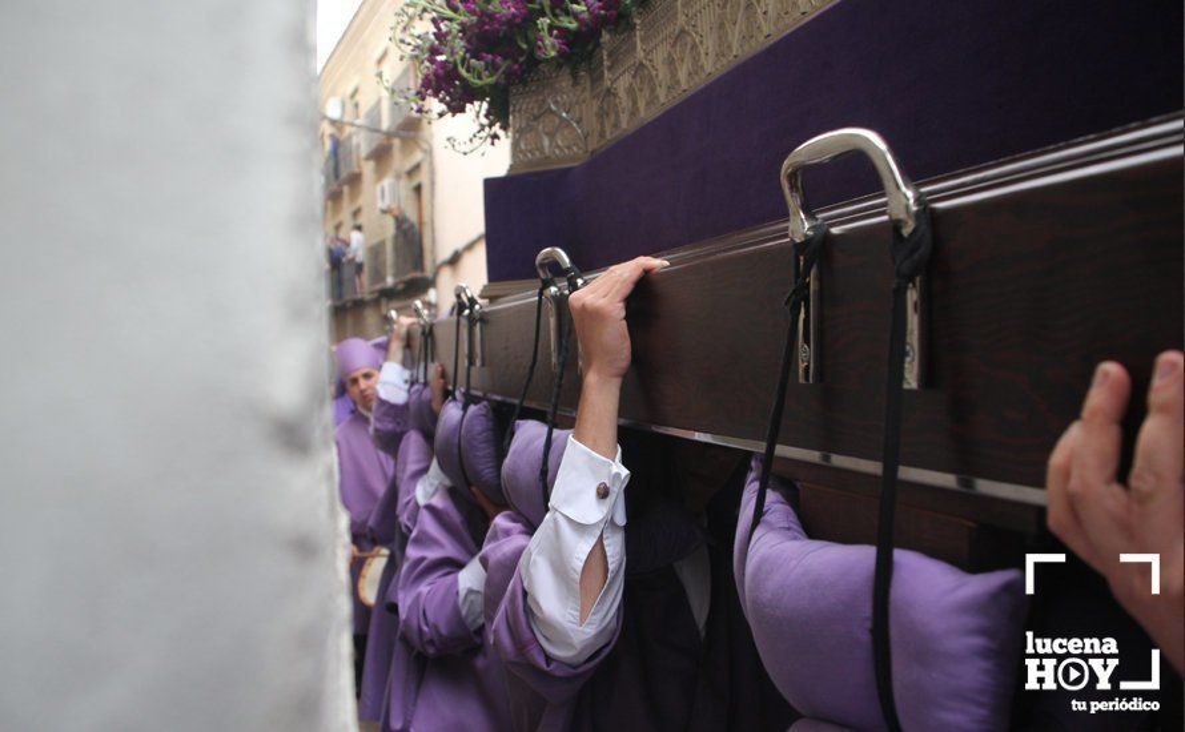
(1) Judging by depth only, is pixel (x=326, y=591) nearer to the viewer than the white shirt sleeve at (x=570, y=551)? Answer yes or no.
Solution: yes
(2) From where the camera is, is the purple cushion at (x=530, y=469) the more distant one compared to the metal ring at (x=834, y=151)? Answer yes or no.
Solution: yes
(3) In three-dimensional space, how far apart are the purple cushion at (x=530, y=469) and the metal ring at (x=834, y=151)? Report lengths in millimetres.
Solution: 783 millimetres
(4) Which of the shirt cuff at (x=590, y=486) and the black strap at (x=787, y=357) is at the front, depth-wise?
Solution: the black strap
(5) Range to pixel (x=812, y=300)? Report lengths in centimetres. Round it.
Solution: 98 centimetres
